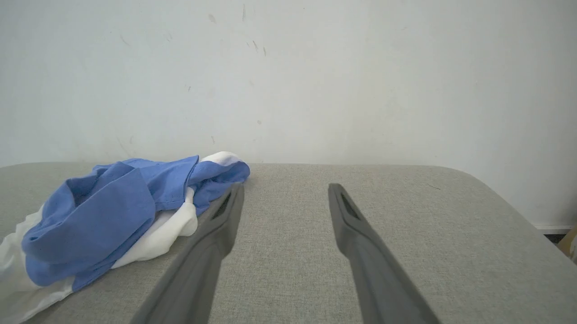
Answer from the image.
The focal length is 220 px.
camera-to-spot at pixel (299, 22) minus camera-to-spot at pixel (112, 307), in inches? Number only.
8.8
camera-to-spot at pixel (346, 62) minus camera-to-spot at pixel (327, 269), in inches? Number only.
8.8
camera-to-spot at pixel (491, 147) minus camera-to-spot at pixel (136, 285), in inches? Number only.
12.3
The spot at pixel (493, 114) is how far from the camera, in inches? Number only.
19.0
